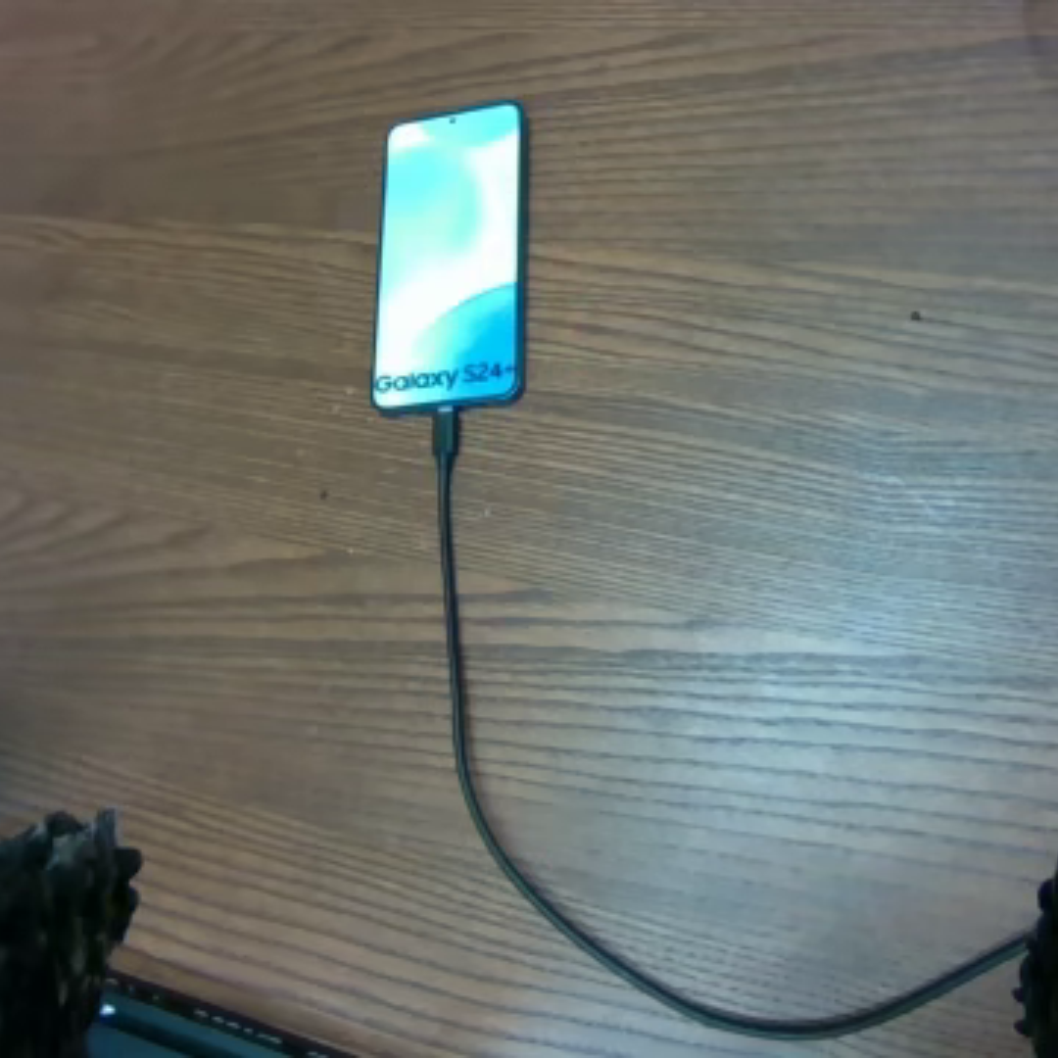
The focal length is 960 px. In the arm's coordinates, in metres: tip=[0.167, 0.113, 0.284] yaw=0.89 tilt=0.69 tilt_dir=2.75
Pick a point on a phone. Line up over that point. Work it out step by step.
Phone: at (454, 254)
Going straight down, the gripper lands at: (766, 779)
Offset right in the image: about -0.141 m
Offset up in the image: about 0.244 m
Image right, in the arm's axes = (cos(yaw), sin(yaw)) = (cos(0.89), sin(0.89)) = (0.629, 0.777)
Image up, in the arm's axes = (-sin(yaw), cos(yaw)) = (-0.777, 0.629)
Move = offset right * image right + offset up * image up = -0.141 * (0.629, 0.777) + 0.244 * (-0.777, 0.629) = (-0.278, 0.044) m
Target = tip + move = (0.167, 0.113) + (-0.278, 0.044) = (-0.111, 0.157) m
Length of the move = sqrt((-0.278)^2 + 0.044^2) = 0.281 m
Lined up before moving (within 0.02 m)? 0.281 >= 0.02, so no
